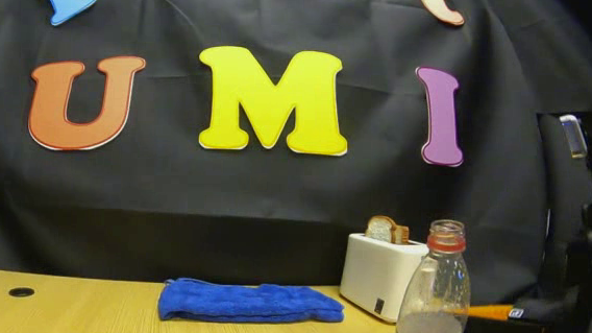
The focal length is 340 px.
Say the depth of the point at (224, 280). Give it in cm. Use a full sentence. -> The depth of the point at (224, 280) is 70.2 centimeters.
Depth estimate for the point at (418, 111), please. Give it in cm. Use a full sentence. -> In this image, the depth of the point at (418, 111) is roughly 85.5 centimeters.
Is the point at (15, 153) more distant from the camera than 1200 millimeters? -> nope
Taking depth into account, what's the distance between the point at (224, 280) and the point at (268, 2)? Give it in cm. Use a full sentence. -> Measured point to point, the point at (224, 280) and the point at (268, 2) are 85.3 centimeters apart.
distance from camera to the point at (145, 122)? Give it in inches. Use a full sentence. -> The point at (145, 122) sits 28.4 inches from the camera.
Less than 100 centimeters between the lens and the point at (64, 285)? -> yep
